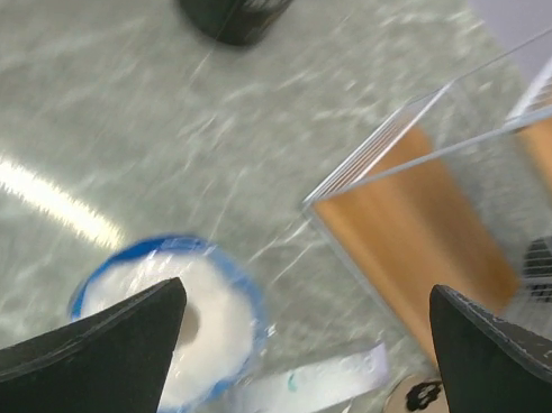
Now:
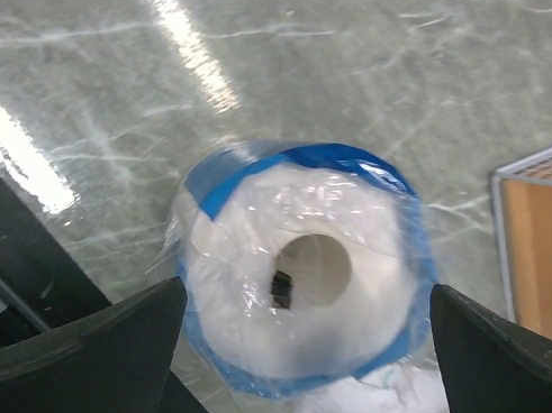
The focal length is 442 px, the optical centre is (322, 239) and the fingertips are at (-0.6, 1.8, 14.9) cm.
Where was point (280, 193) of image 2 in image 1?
[122, 283]
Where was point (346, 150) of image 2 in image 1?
[153, 240]
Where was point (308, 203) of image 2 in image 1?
[145, 281]
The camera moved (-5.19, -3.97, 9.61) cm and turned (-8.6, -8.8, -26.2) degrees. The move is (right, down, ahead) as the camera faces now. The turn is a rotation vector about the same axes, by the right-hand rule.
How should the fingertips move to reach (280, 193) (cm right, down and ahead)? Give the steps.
Same point in image 1: (122, 283)
Lens distortion: small
With the camera's turn undone = (122, 283) rotated by (8.6, 8.8, 26.2) degrees = (211, 144)
Parallax in x = 211 − 280 = -69 px
Pixels from centre = 211 − 322 = -111 px
Depth = (focal length × move right − pixels from centre × move ahead) ÷ parallax = (442 × (-5.19) − (-111) × 9.61) ÷ (-69) = (-2293.98 − (-1066.71)) ÷ (-69) = -1227.27 ÷ (-69) = 17.8 cm
Right of the camera = (x − centre x) × depth ÷ focal length = (280 − 322) × 17.8 ÷ 442 = -1.7 cm
Down from the camera = (y − centre y) × depth ÷ focal length = (193 − 239) × 17.8 ÷ 442 = -1.9 cm
Offset = (right, down, depth) − fingertips = (-1.7, -1.9, 17.8) − (-0.6, 1.8, 14.9) = (-1.1, -3.7, 2.9) cm
Between the fingers? no
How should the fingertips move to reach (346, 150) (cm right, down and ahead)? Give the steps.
Same point in image 1: (153, 240)
Lens distortion: small
With the camera's turn undone = (153, 240) rotated by (8.6, 8.8, 26.2) degrees = (253, 118)
Parallax in x = 253 − 346 = -93 px
Pixels from centre = 253 − 322 = -69 px
Depth = (focal length × move right − pixels from centre × move ahead) ÷ parallax = (442 × (-5.19) − (-69) × 9.61) ÷ (-93) = (-2293.98 − (-663.09)) ÷ (-93) = -1630.89 ÷ (-93) = 17.5 cm
Right of the camera = (x − centre x) × depth ÷ focal length = (346 − 322) × 17.5 ÷ 442 = 1.0 cm
Down from the camera = (y − centre y) × depth ÷ focal length = (150 − 239) × 17.5 ÷ 442 = -3.5 cm
Offset = (right, down, depth) − fingertips = (1.0, -3.5, 17.5) − (-0.6, 1.8, 14.9) = (1.6, -5.3, 2.6) cm
Between the fingers? no
